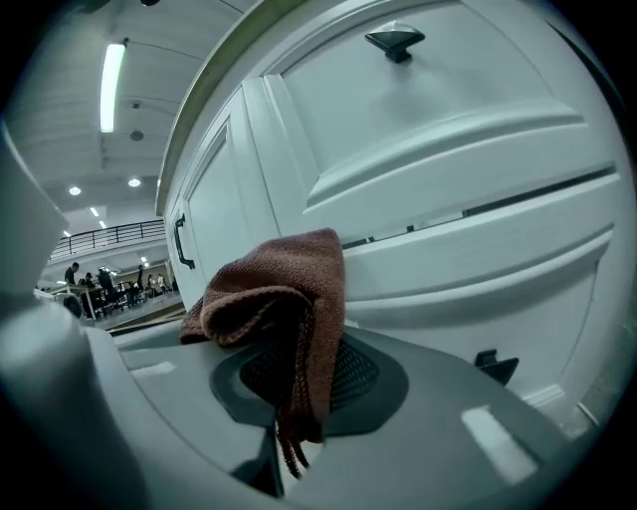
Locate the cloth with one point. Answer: (x=278, y=298)
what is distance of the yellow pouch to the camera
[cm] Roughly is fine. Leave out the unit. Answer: Not in this picture
